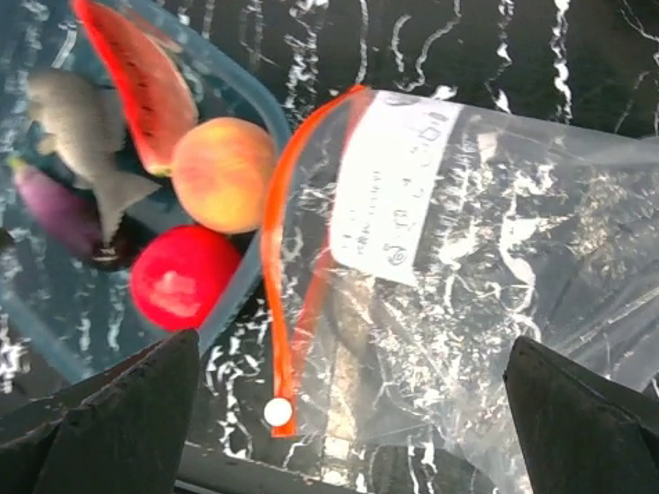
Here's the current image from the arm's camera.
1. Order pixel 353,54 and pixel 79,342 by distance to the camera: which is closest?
That's pixel 353,54.
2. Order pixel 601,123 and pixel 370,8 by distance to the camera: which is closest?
That's pixel 601,123.
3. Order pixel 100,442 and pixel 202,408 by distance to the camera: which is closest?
That's pixel 100,442.
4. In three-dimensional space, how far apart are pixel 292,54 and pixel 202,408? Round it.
Close to 0.29 meters.
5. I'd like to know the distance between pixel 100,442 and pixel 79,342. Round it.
That's roughly 0.44 meters.
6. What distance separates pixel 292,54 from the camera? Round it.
I'd estimate 0.43 meters.
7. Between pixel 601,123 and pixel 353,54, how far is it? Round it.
About 0.18 meters apart.
